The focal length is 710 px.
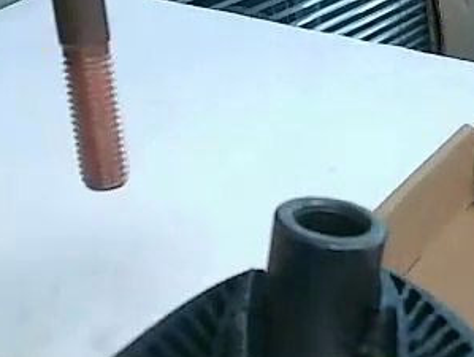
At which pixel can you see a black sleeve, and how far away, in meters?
[322,303], 0.113 meters

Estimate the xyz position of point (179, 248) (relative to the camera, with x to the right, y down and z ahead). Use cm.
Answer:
(-2.5, 3.2, 33.0)

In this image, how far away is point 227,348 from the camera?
10.9cm

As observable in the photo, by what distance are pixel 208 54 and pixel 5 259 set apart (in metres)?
0.245

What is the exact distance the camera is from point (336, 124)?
0.417 meters

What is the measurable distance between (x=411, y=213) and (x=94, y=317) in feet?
0.440

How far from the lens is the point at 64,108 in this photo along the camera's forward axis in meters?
0.473

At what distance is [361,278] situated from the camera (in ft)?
0.367

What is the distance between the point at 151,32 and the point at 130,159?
0.206m

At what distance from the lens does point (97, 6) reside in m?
0.135

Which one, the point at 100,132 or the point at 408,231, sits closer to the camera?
the point at 100,132

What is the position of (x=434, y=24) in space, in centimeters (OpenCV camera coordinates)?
(32.9, -25.7, 115.9)

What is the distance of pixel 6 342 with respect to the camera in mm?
291

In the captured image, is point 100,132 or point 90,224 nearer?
point 100,132

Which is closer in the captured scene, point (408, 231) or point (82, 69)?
point (82, 69)

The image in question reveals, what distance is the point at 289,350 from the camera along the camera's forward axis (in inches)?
4.67

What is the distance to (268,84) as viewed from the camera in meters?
0.474

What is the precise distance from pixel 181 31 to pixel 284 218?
19.16 inches
